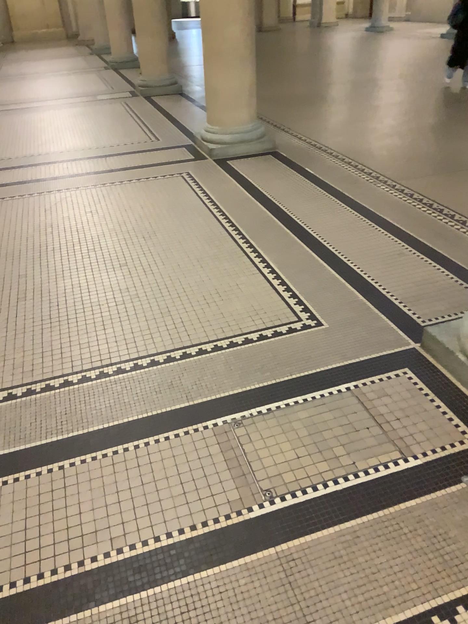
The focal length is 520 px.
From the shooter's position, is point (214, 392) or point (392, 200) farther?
point (392, 200)

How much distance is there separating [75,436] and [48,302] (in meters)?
1.17

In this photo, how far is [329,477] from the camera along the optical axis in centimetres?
182

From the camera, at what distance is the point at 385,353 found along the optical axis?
2402 millimetres

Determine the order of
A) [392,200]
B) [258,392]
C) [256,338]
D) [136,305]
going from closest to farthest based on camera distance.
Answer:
[258,392]
[256,338]
[136,305]
[392,200]

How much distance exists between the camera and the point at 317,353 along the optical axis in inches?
95.8

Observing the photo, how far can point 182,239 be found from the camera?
364 cm

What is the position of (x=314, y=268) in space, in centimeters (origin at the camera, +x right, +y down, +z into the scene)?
(50, -23, 318)

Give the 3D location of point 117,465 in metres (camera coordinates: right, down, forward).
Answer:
(-0.43, 0.59, 1.91)

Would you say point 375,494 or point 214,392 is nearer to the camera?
point 375,494

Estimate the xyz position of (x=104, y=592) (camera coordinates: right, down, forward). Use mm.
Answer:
(-373, 835, 1502)

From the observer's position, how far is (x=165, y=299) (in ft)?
9.66

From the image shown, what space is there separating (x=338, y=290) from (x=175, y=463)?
1.47 metres

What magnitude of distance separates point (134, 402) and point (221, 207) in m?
2.29

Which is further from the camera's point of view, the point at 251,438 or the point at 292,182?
the point at 292,182

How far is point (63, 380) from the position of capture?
236 centimetres

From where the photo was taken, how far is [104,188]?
467cm

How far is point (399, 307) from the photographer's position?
271 centimetres

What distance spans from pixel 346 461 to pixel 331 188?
300 centimetres

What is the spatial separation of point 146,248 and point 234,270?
708 millimetres

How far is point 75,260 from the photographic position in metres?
3.44

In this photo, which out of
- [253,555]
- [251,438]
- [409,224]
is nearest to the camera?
[253,555]

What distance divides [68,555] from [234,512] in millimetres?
537
